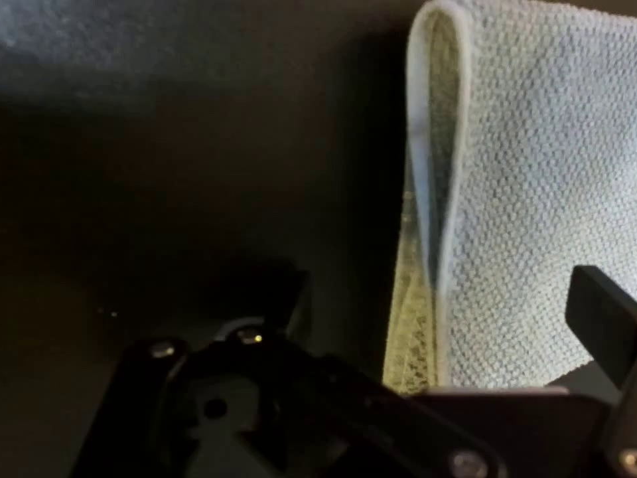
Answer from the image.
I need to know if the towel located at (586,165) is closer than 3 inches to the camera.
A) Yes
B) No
B
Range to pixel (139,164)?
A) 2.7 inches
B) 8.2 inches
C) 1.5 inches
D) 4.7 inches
D
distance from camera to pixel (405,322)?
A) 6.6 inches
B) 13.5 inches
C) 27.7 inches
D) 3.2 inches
A
